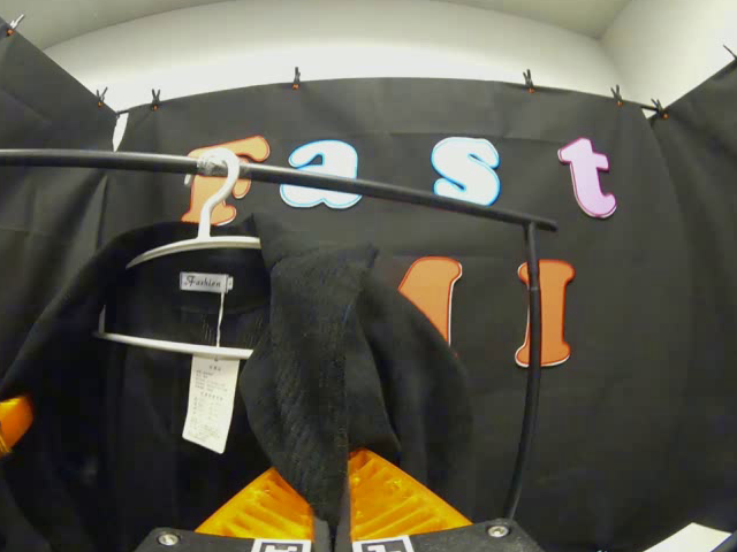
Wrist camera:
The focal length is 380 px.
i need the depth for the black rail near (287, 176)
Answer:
It's roughly 335 millimetres from the lens.
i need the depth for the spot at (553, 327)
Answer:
It's roughly 864 millimetres from the lens.
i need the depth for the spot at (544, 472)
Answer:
It's roughly 793 millimetres from the lens.
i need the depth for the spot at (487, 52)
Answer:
It's roughly 1610 millimetres from the lens.
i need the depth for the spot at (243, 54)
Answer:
It's roughly 1454 millimetres from the lens.
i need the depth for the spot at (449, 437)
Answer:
It's roughly 204 millimetres from the lens.
